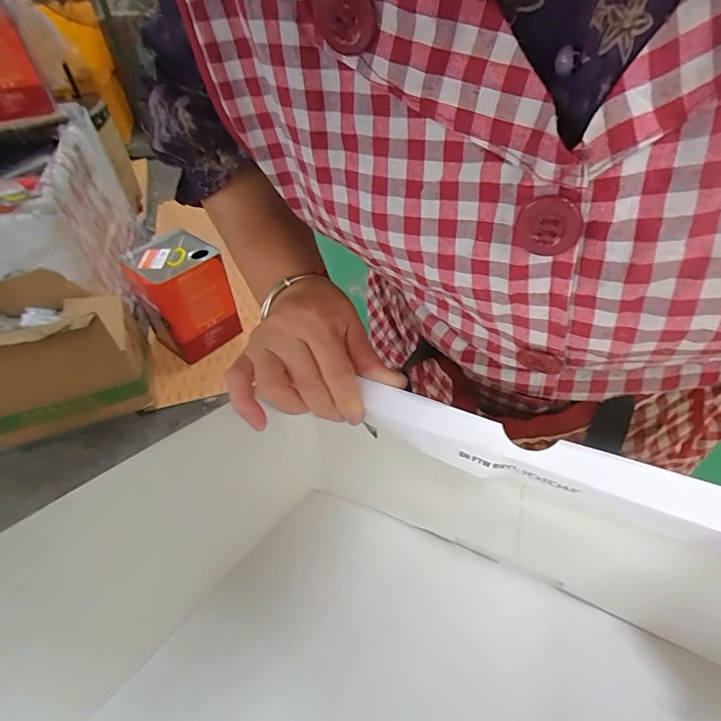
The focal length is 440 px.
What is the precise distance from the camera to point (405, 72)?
0.174 meters

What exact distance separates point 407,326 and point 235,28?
0.249 meters

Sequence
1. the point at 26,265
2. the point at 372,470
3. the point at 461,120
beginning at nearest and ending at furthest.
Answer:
the point at 461,120, the point at 372,470, the point at 26,265

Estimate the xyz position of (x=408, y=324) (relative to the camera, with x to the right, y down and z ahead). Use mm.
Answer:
(44, -33, 394)

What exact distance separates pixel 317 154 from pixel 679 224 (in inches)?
6.04

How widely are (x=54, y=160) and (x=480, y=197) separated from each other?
1.743m

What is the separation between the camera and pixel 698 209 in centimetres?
14.3

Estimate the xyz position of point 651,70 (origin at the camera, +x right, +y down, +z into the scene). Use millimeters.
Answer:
(93, -93, 139)

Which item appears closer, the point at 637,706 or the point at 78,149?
the point at 637,706

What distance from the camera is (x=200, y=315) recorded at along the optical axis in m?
1.401

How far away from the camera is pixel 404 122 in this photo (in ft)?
0.607

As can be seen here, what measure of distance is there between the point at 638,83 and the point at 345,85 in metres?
0.113

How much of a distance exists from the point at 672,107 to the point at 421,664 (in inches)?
11.76

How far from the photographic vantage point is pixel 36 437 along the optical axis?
1218 mm

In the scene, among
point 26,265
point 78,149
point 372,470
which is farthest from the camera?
point 78,149

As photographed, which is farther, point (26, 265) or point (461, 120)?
point (26, 265)

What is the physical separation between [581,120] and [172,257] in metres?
1.423

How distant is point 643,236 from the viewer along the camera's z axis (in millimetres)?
157

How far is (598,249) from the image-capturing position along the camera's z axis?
16.7cm

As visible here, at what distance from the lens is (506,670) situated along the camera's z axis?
10.13 inches

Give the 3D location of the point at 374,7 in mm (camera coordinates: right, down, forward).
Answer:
(5, -135, 167)

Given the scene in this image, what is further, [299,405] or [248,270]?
[248,270]

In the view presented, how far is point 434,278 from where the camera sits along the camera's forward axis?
0.700 ft
